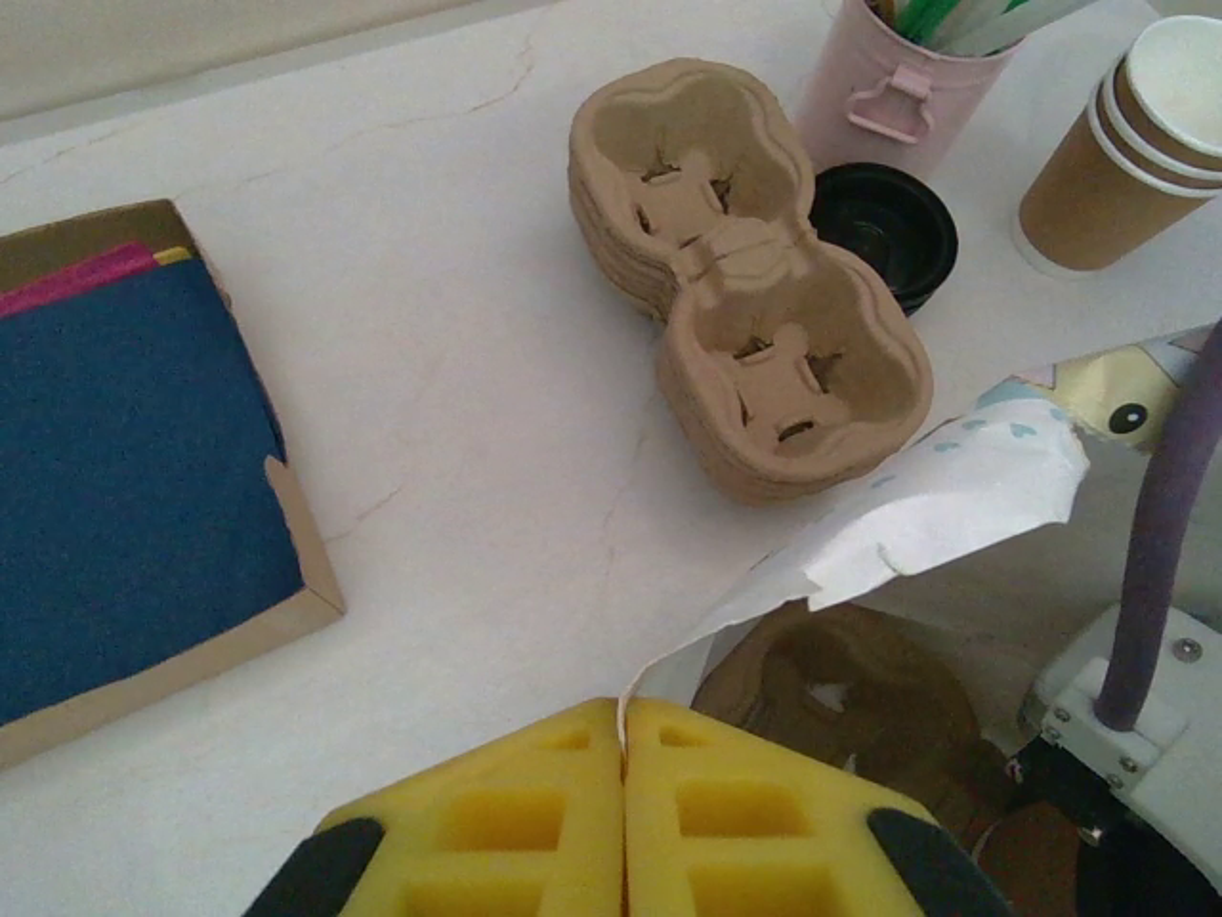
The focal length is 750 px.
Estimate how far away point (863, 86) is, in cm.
37.8
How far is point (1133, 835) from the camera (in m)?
0.167
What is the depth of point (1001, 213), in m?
0.465
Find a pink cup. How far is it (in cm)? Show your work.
Pixel: (888, 104)
Endpoints: (811, 77), (965, 123)
Apparent size = √((965 − 811)² + (123 − 77)²) = 161 px
Physical size ≈ 8.5 cm
Distance = focal length × physical size / apparent size = 750 × 8.5 / 161 = 39.6 cm
